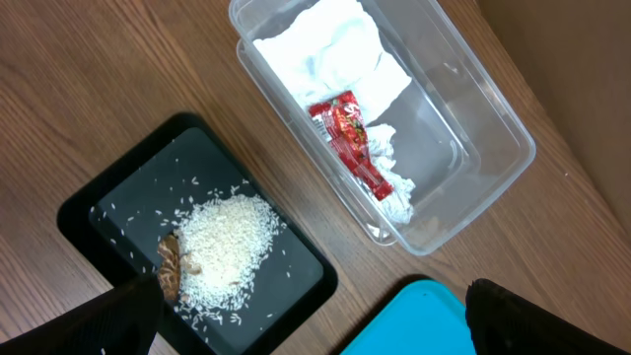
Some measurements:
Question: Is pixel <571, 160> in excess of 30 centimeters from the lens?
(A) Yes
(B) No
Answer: (A)

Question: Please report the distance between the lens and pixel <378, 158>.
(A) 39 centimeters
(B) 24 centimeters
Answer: (A)

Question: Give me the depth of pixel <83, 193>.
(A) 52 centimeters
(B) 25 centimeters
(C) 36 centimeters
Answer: (C)

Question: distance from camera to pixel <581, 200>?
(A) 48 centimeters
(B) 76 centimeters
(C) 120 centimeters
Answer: (A)

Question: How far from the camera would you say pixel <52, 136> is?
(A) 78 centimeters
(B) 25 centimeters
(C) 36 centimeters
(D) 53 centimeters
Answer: (C)

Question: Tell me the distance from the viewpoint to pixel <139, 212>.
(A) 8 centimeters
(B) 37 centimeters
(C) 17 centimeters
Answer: (B)

